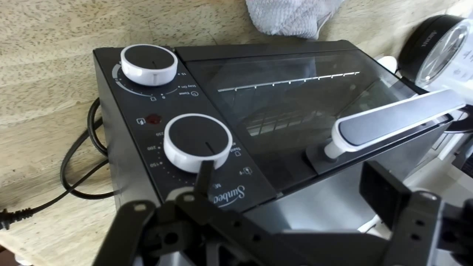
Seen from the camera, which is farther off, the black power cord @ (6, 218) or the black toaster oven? the black power cord
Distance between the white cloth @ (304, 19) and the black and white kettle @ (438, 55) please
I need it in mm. approximately 387 millimetres
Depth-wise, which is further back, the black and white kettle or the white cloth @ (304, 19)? the black and white kettle
